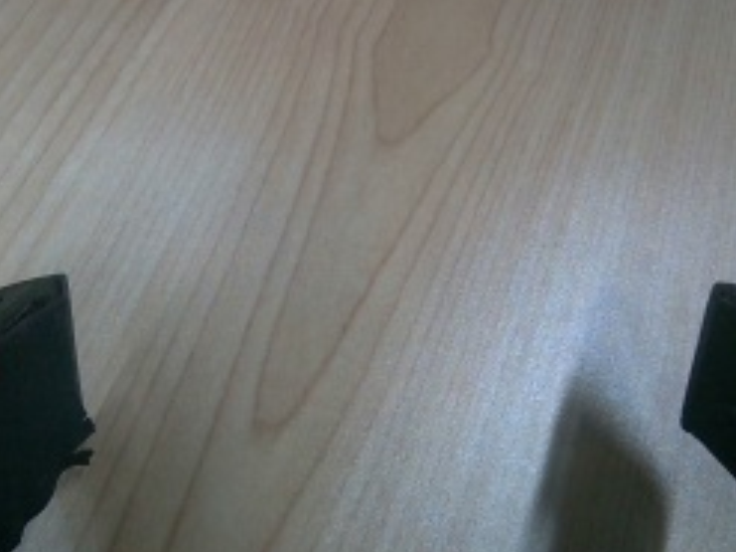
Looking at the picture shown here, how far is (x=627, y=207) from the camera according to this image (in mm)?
127

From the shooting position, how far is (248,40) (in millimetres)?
134

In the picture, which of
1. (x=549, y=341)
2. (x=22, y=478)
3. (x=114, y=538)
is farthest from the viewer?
(x=549, y=341)

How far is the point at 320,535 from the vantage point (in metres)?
0.096

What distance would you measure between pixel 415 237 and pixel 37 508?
0.075 m

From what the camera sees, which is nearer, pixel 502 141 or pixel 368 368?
pixel 368 368

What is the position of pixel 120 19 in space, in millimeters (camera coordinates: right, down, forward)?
(-52, -54, 133)

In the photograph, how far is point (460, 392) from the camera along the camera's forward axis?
0.108 meters

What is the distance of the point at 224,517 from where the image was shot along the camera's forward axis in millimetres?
96

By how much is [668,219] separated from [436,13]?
0.211 feet

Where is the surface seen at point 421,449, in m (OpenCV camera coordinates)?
(0.008, 0.027, 0.103)

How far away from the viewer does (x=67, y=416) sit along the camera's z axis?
7.7 centimetres

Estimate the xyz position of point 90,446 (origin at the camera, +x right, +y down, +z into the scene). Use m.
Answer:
(-0.043, 0.026, 0.097)

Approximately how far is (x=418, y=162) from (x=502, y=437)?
0.053 m

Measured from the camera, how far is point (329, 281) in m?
0.113

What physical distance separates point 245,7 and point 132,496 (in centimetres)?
10.1

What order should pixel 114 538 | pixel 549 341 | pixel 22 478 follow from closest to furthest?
pixel 22 478 < pixel 114 538 < pixel 549 341

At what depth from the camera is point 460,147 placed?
128 mm

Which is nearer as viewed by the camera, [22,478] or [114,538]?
[22,478]

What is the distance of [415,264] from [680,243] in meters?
0.050

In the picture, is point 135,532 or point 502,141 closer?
point 135,532

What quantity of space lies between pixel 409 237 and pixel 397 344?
0.021 m

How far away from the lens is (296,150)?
124mm
